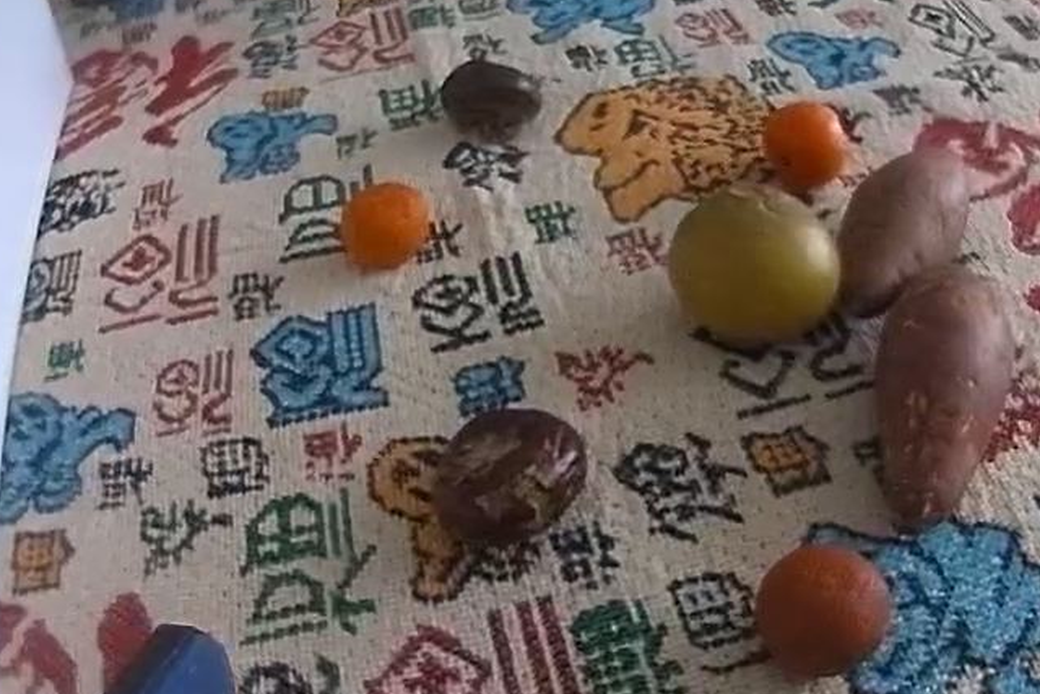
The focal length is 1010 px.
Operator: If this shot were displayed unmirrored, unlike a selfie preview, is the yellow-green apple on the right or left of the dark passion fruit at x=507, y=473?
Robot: right
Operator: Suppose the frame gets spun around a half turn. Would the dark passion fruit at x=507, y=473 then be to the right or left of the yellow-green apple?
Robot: right
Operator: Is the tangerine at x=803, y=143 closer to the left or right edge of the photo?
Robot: right
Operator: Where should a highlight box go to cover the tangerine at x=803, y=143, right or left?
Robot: right
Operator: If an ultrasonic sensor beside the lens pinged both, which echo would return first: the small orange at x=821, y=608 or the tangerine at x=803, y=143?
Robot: the small orange
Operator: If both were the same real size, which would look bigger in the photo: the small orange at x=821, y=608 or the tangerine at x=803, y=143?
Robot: the small orange
